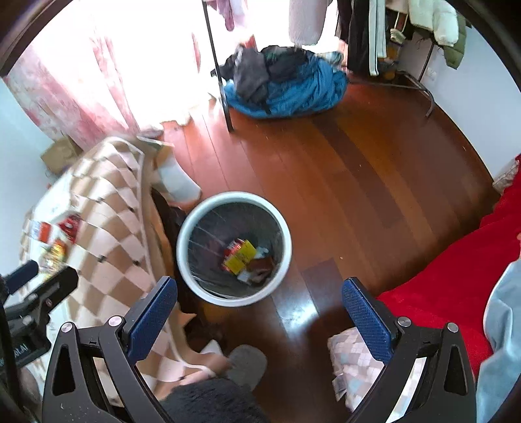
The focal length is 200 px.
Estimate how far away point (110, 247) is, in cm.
27.2
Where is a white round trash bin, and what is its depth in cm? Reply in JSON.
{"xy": [225, 218], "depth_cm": 52.5}
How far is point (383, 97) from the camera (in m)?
0.947
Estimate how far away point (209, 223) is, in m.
0.505
